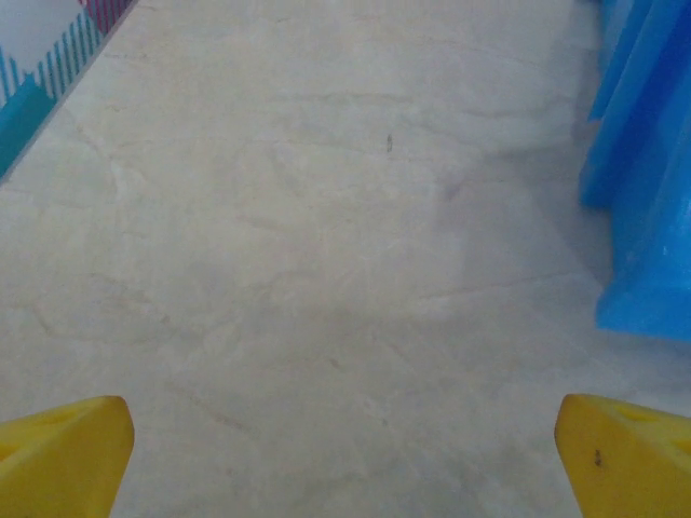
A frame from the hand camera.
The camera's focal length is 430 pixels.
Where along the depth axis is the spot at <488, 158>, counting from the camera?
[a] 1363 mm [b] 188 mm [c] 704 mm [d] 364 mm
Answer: b
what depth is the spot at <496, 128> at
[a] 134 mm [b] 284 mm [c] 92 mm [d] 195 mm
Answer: d
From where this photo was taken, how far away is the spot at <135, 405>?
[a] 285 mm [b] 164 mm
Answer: b
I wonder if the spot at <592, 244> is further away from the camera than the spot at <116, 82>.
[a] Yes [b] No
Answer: b
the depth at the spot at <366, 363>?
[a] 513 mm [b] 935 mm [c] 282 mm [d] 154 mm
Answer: d
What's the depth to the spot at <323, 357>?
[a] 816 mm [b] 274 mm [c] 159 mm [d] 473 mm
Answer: c
